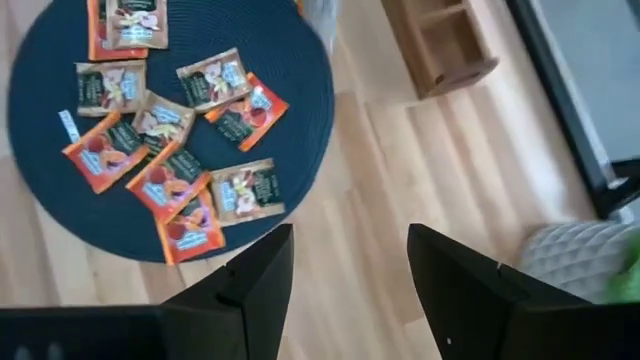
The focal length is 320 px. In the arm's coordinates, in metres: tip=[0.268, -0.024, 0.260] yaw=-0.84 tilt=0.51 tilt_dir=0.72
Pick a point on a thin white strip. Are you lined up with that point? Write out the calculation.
Thin white strip: pixel (68, 126)
Going straight down, the gripper lands at: (333, 231)
Gap right in the image ≈ -0.307 m
Gap up in the image ≈ 0.117 m
Image right, in the arm's axes = (cos(yaw), sin(yaw)) = (cos(-0.84), sin(-0.84)) = (0.667, -0.745)
Image up, in the arm's axes = (-sin(yaw), cos(yaw)) = (0.745, 0.667)
Move = gap right * image right + gap up * image up = -0.307 * (0.667, -0.745) + 0.117 * (0.745, 0.667) = (-0.118, 0.307) m
Goal = tip + move = (0.268, -0.024) + (-0.118, 0.307) = (0.150, 0.283) m
Distance to move = sqrt((-0.118)^2 + 0.307^2) = 0.329 m
Lined up (within 0.02 m)? 0.329 >= 0.02, so no
